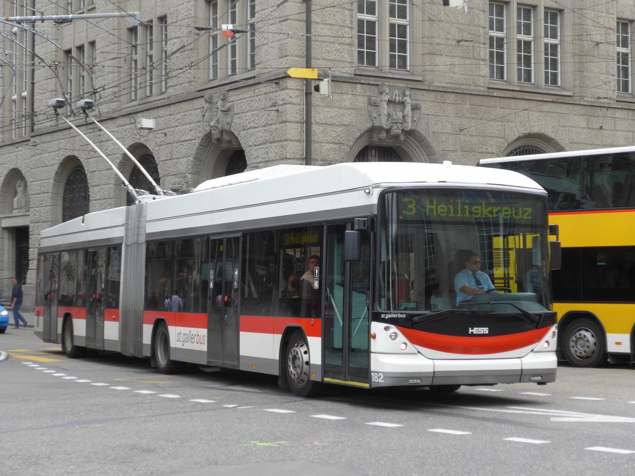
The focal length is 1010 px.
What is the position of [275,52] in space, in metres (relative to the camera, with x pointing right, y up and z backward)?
(-1.06, 4.73, -25.86)

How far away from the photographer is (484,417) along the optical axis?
10203 millimetres

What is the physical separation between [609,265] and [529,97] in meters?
13.7

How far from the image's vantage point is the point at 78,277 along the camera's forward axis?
2069cm

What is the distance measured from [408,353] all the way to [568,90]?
21604 mm

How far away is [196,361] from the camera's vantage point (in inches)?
606

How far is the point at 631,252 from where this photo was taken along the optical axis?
16.3 m

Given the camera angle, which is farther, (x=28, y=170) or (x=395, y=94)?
(x=28, y=170)

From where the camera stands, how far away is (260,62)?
2650 centimetres

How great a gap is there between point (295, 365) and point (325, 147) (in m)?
13.9

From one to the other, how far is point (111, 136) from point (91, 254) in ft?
18.9

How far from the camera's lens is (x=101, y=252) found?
19531 millimetres

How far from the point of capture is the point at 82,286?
2045 centimetres

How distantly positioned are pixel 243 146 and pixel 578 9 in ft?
37.1

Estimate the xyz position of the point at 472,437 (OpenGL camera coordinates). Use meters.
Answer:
(1.33, -1.71, -8.70)

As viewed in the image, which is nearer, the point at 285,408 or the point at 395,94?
the point at 285,408

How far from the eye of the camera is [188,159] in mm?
29266

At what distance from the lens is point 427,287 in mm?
10820

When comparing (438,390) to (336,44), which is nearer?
(438,390)

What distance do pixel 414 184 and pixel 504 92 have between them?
18807 mm

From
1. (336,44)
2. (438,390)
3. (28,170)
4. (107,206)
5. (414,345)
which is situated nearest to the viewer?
(414,345)

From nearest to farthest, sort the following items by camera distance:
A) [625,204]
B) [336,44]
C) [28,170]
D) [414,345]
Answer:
[414,345], [625,204], [336,44], [28,170]

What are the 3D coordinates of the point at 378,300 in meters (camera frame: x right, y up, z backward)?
(0.65, -0.67, -10.85)
